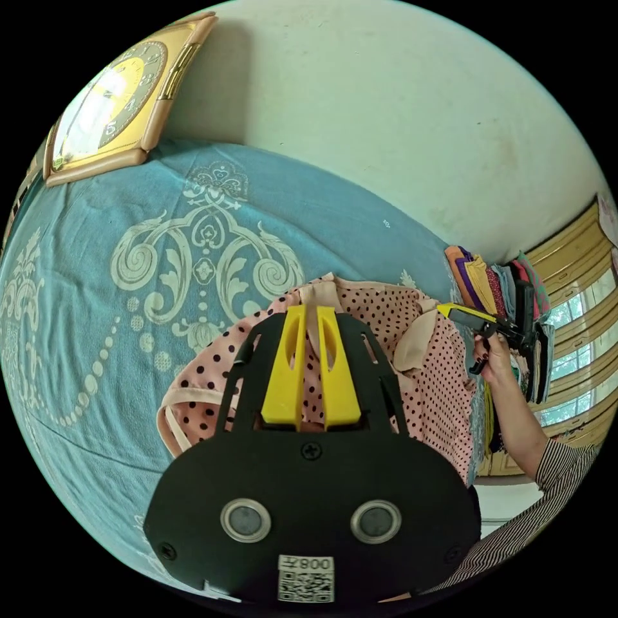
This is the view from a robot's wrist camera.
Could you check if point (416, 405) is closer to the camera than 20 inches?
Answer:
yes
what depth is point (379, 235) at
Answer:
38.0 centimeters
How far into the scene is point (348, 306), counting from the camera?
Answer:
25.4 centimeters
